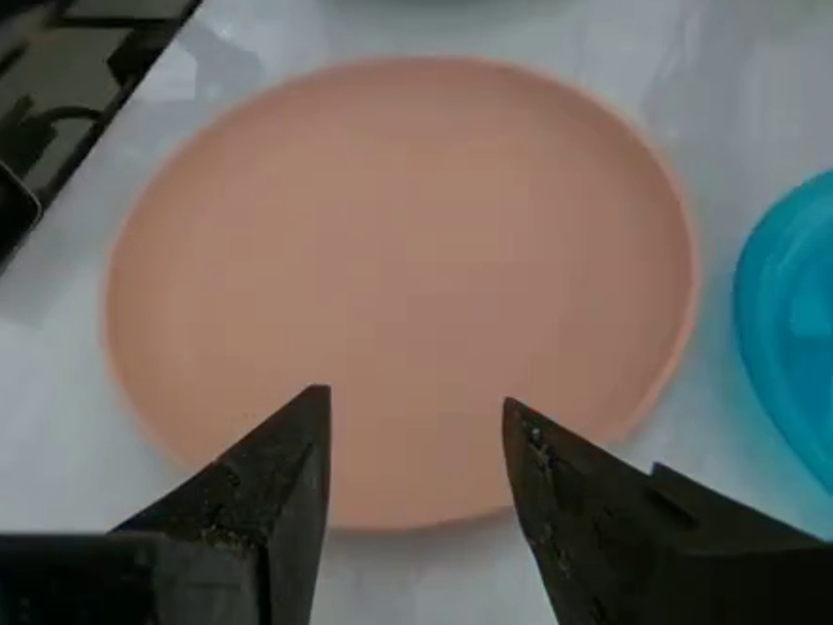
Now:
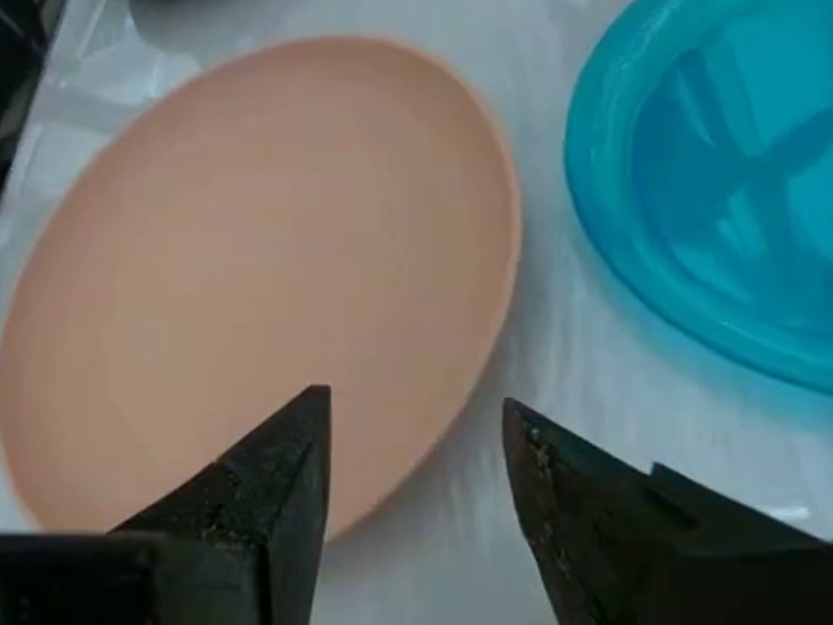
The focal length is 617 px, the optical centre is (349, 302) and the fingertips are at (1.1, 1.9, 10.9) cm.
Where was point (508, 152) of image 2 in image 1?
[695, 243]
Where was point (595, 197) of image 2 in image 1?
[755, 310]
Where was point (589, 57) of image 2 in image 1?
[800, 185]
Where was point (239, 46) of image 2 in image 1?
[422, 46]
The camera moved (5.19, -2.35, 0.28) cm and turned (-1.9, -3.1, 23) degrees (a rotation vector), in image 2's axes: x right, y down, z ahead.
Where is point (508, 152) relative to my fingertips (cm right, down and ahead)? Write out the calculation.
Match in image 1: (695, 243)
Lens distortion: small
Without the rotation = (695, 243) rotated by (1.9, 3.1, -23) degrees = (685, 78)
Disparity in x = 685 - 508 = 177 px
Pixels from centre = 685 - 349 = 336 px
Depth = (focal length · move right - pixels from centre · move ahead) / disparity = (617 · 5.19 - 336 · 0.28) / 177 = (3202.23 - 94.08) / 177 = 3108.15 / 177 = 17.6 cm
Right of the camera = (x - centre x) · depth / focal length = (508 - 349) · 17.6 / 617 = 4.5 cm
Down from the camera = (y - centre y) · depth / focal length = (152 - 302) · 17.6 / 617 = -4.3 cm
Offset = (right, down, depth) - fingertips = (4.5, -4.3, 17.6) - (1.1, 1.9, 10.9) = (3.4, -6.2, 6.7) cm
Is that point where the fingertips would close? no
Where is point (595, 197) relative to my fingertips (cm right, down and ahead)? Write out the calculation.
Match in image 1: (755, 310)
Lens distortion: small
Without the rotation = (755, 310) rotated by (1.9, 3.1, -23) degrees = (771, 117)
Disparity in x = 771 - 595 = 176 px
Pixels from centre = 771 - 349 = 422 px
Depth = (focal length · move right - pixels from centre · move ahead) / disparity = (617 · 5.19 - 422 · 0.28) / 176 = (3202.23 - 118.16) / 176 = 3084.07 / 176 = 17.5 cm
Right of the camera = (x - centre x) · depth / focal length = (595 - 349) · 17.5 / 617 = 7.0 cm
Down from the camera = (y - centre y) · depth / focal length = (197 - 302) · 17.5 / 617 = -3.0 cm
Offset = (right, down, depth) - fingertips = (7.0, -3.0, 17.5) - (1.1, 1.9, 10.9) = (5.9, -4.9, 6.6) cm
Is that point where the fingertips would close? no
